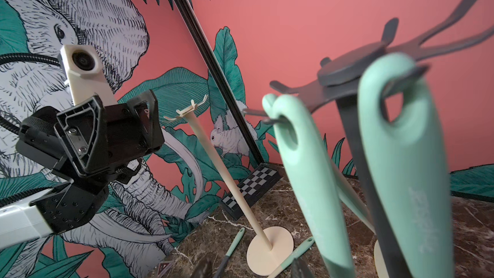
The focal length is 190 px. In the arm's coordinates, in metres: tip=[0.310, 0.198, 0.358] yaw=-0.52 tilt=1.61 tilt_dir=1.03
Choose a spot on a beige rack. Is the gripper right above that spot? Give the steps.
Beige rack: pixel (229, 182)
Where the gripper would land: below the image
Offset right in the image ≈ -0.100 m
Offset up in the image ≈ 0.310 m
Image right, in the arm's axes = (cos(yaw), sin(yaw)) = (cos(-0.52), sin(-0.52)) = (0.868, -0.497)
Image up, in the arm's axes = (-sin(yaw), cos(yaw)) = (0.497, 0.868)
Move = offset right · image right + offset up · image up = -0.100 · (0.868, -0.497) + 0.310 · (0.497, 0.868) = (0.067, 0.319) m
New position = tip + move = (0.310, 0.198) + (0.067, 0.319) = (0.377, 0.517) m
Distance to move = √(0.067² + 0.319²) = 0.326 m
Lined up (within 0.02 m)? 0.326 ≥ 0.02, so no
